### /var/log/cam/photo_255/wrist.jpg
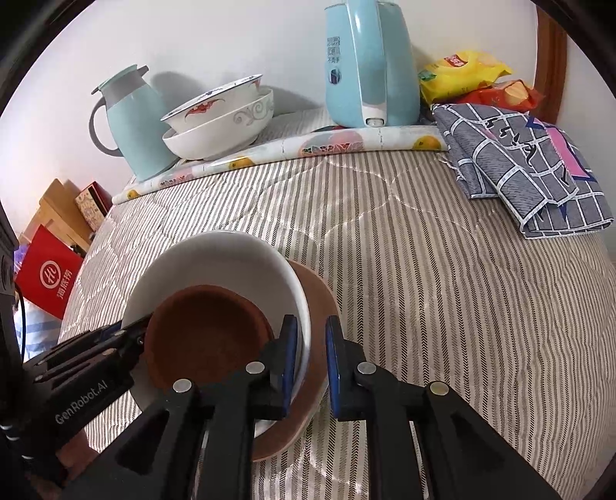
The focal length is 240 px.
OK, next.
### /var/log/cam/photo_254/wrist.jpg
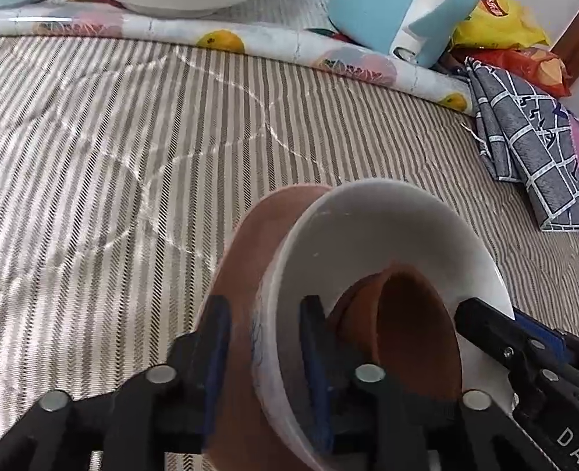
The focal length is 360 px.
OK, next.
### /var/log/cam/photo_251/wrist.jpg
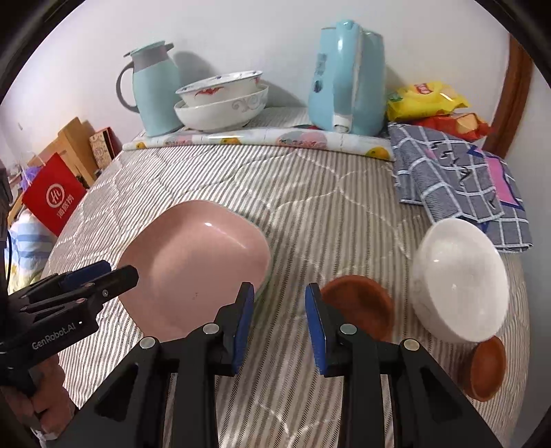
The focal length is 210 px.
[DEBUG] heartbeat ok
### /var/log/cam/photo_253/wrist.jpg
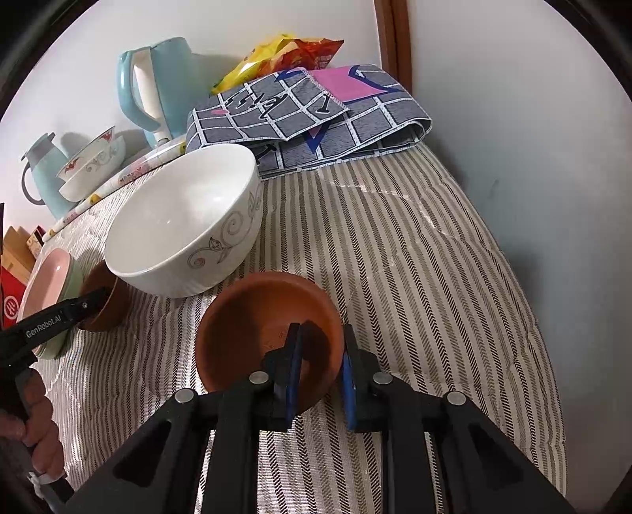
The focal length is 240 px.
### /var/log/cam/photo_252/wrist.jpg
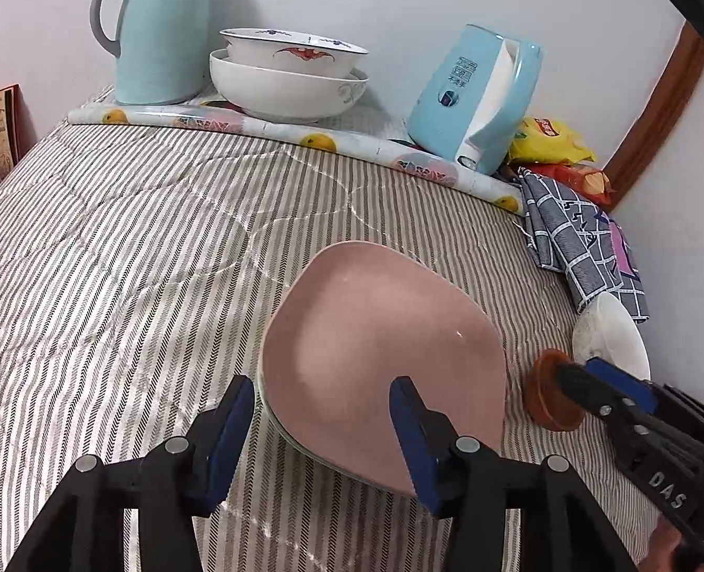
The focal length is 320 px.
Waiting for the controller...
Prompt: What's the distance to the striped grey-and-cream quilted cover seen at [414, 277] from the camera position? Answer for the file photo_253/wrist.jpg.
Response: roughly 14.5 centimetres

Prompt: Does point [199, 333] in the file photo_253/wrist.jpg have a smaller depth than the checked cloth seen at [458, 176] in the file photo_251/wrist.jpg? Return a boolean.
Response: true

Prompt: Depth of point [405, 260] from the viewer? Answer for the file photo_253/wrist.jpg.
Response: roughly 15.3 centimetres

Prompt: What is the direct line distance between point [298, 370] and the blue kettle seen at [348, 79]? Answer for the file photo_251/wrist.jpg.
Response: roughly 32.6 centimetres

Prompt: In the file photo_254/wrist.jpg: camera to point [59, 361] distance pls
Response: roughly 13.1 centimetres

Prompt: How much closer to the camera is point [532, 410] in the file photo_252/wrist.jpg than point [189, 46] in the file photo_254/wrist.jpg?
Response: 5.3 centimetres

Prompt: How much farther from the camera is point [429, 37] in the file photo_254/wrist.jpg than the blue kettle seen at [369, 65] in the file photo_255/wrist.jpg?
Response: 12.8 centimetres

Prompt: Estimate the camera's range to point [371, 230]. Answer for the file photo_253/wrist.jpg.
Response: roughly 17.0 centimetres

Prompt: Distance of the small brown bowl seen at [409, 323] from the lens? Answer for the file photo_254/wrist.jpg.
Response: roughly 13.6 centimetres

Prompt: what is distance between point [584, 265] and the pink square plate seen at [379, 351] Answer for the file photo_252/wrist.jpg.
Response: roughly 27.5 centimetres

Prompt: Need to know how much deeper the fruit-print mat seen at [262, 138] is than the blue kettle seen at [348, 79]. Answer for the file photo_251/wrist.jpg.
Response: roughly 11.5 centimetres

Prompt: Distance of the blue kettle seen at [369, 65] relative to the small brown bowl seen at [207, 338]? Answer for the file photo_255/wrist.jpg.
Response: roughly 27.3 centimetres

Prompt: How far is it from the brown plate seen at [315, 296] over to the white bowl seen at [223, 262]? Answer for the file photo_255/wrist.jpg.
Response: roughly 6.2 centimetres

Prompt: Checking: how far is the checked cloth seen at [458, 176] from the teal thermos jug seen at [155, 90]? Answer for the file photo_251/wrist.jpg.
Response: roughly 59.4 centimetres

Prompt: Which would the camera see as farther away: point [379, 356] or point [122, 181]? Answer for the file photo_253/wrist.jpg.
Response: point [122, 181]

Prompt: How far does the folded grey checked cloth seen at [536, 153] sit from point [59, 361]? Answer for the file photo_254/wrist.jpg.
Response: roughly 39.8 centimetres

